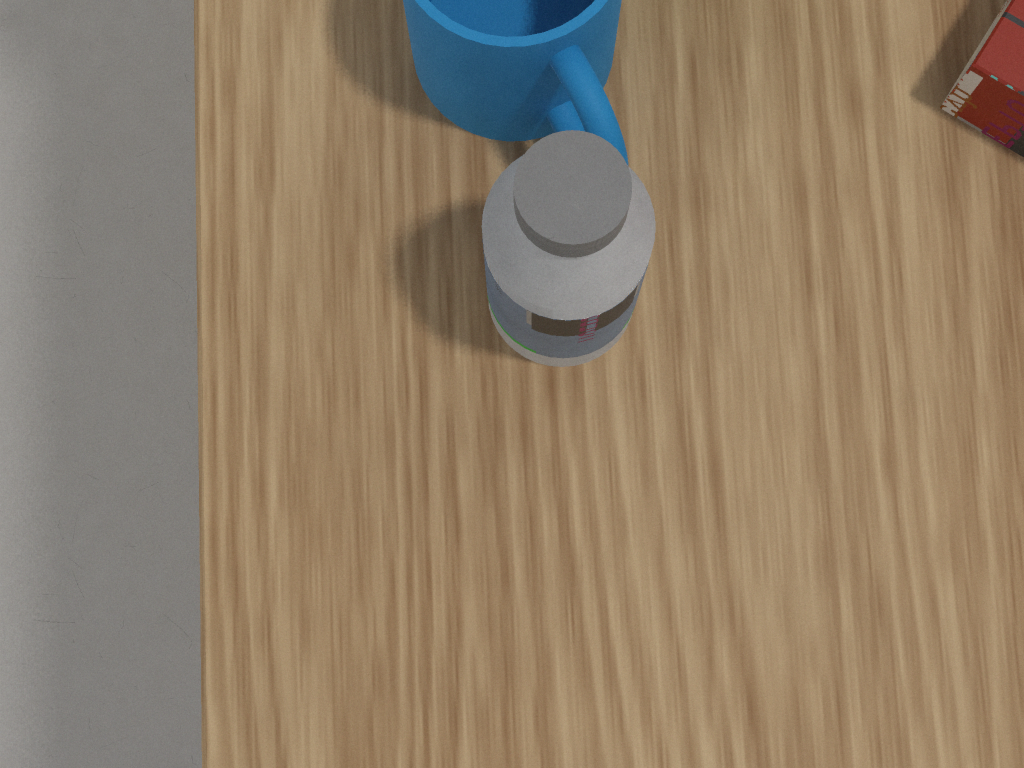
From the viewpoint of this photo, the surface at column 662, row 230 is five hundred twenty-one millimetres away.
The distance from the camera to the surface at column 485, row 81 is four hundred seventy-five millimetres.
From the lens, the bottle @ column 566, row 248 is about four hundred three millimetres away.
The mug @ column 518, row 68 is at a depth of four hundred sixty-three millimetres.
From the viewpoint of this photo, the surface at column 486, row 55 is four hundred fifty-five millimetres away.
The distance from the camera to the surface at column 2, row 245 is one thousand three hundred six millimetres.
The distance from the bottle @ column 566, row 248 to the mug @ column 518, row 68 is eighty-four millimetres.
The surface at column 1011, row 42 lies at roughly four hundred ninety millimetres from the camera.
